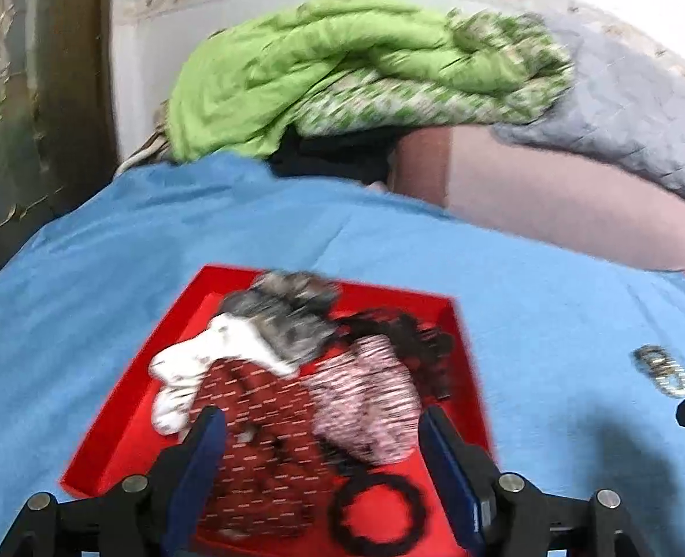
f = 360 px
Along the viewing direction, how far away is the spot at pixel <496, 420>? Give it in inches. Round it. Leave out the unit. 9
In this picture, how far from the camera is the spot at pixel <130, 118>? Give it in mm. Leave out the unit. 916
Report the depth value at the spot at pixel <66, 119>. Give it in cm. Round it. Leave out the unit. 71
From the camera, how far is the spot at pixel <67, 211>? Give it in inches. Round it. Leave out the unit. 31
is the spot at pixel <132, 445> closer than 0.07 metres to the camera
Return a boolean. False
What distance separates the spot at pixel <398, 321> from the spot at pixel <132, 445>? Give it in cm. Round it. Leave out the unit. 21
